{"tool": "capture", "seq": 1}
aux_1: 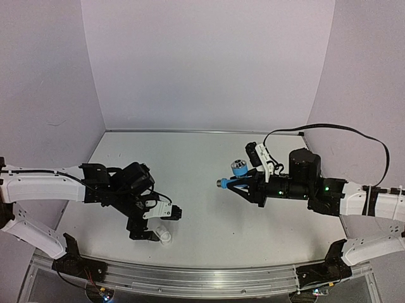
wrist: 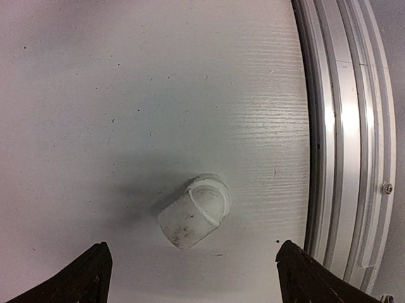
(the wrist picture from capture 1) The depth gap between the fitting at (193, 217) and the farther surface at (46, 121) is 7.7 centimetres.
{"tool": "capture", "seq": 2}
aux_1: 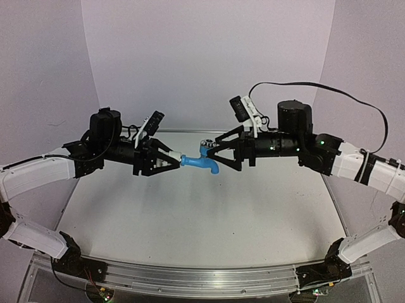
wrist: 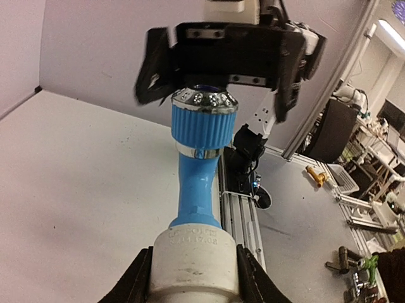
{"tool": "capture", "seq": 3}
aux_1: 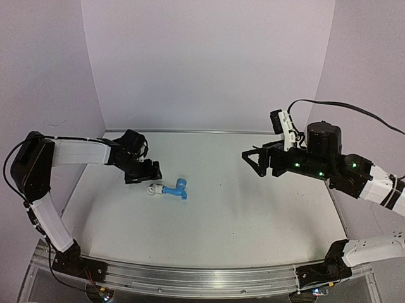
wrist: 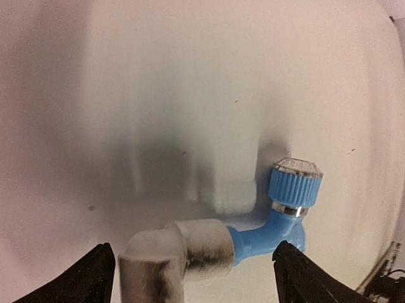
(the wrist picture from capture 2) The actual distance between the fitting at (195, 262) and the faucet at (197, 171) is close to 5.7 centimetres.
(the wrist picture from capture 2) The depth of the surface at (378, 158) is 154.7 centimetres.
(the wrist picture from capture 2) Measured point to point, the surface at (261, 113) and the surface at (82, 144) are 48.9 centimetres apart.
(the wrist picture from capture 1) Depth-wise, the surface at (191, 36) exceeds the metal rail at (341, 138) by 2.5 centimetres.
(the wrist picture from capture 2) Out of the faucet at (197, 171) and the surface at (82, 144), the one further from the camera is the surface at (82, 144).
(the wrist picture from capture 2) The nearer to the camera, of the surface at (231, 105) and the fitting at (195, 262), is the fitting at (195, 262).
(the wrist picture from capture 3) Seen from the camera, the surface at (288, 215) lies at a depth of 13.5 centimetres.
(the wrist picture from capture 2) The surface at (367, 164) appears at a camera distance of 142.0 centimetres.
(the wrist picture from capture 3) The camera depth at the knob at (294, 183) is 13.2 centimetres.
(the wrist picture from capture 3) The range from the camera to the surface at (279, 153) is 16.6 centimetres.
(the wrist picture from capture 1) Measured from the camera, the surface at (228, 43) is 18.4 centimetres away.
